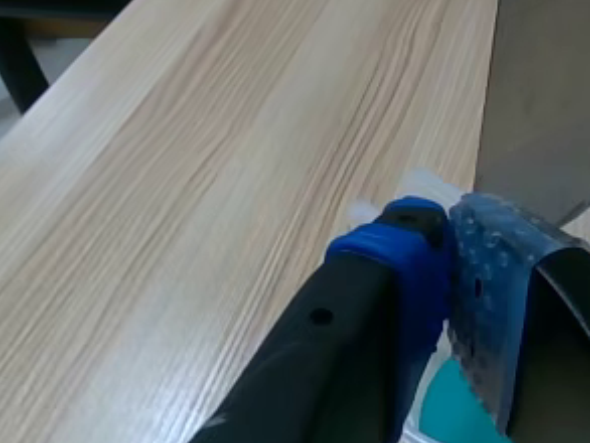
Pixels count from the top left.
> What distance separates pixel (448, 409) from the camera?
0.221 meters
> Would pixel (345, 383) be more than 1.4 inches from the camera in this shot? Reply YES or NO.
YES
